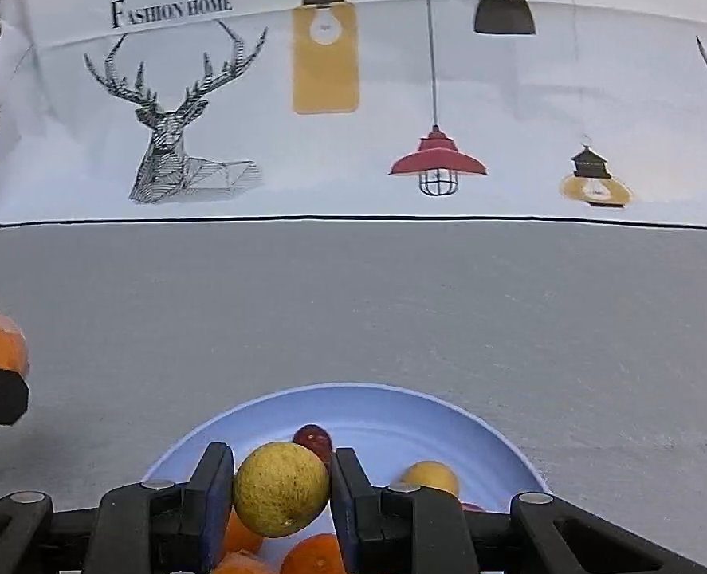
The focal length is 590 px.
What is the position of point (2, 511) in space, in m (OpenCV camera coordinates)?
(-0.054, 0.035, 0.076)

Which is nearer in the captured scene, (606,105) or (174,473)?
(174,473)

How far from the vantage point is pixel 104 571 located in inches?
2.56

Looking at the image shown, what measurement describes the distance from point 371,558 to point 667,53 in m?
0.565

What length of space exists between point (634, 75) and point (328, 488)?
519 millimetres

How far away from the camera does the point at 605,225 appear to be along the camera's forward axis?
44.8 centimetres

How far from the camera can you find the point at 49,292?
16.55 inches

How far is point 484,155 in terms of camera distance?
50.5cm

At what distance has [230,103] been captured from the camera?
54.7cm

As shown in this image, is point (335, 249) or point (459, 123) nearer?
point (335, 249)

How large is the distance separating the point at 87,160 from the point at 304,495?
21.31 inches

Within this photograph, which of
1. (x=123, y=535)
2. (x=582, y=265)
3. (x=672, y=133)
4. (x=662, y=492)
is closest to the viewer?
(x=123, y=535)

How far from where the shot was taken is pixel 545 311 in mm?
377

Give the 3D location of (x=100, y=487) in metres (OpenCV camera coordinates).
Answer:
(-0.134, 0.107, 0.286)

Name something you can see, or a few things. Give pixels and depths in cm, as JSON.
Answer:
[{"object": "round fruit", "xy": [282, 489], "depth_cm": 12.1}]

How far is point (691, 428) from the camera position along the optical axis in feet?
0.965

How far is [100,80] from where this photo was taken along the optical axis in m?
0.564

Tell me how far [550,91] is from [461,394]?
320 mm
